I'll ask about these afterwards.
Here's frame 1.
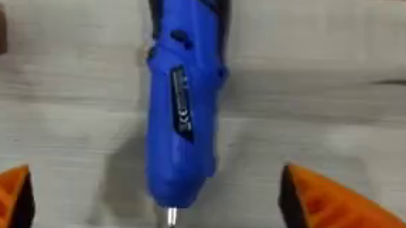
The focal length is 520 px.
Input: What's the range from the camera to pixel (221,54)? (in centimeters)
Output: 36.0 cm.
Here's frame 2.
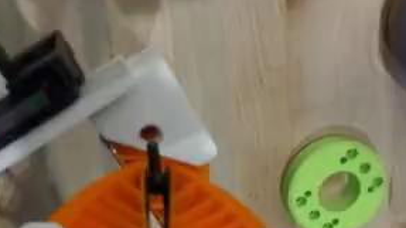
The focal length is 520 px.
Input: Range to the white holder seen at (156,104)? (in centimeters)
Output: 22.0 cm.
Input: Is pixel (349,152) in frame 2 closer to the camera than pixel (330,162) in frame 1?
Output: Nope.
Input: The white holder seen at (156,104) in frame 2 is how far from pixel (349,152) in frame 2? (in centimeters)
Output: 27.3 cm.
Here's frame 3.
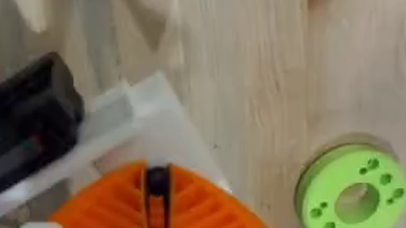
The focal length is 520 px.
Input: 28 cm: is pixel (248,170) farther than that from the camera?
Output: Yep.
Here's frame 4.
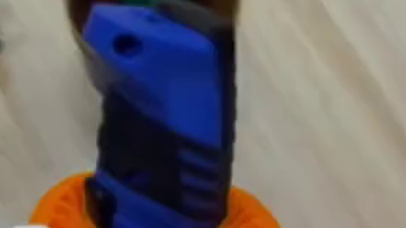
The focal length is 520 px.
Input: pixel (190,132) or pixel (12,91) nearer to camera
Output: Pixel (190,132).
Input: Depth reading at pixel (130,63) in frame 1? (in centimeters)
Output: 38.4 cm.
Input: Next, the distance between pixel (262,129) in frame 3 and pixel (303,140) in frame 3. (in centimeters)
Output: 3.6 cm.
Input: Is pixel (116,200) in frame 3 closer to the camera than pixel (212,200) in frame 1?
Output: Yep.
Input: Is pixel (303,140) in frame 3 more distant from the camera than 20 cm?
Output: Yep.
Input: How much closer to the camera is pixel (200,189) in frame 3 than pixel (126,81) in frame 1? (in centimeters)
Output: 23.3 cm.
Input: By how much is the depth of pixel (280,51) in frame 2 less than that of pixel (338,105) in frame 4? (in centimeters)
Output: 9.6 cm.
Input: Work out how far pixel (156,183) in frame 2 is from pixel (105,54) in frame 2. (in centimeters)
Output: 25.3 cm.
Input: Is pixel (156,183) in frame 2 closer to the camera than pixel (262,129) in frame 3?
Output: Yep.
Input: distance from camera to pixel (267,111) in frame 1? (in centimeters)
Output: 38.8 cm.
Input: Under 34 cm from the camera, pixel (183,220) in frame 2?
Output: Yep.
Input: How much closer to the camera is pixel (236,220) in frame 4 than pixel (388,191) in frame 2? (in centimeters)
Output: 36.3 cm.
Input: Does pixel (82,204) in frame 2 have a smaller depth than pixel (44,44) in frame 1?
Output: Yep.
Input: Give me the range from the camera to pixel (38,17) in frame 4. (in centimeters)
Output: 49.0 cm.
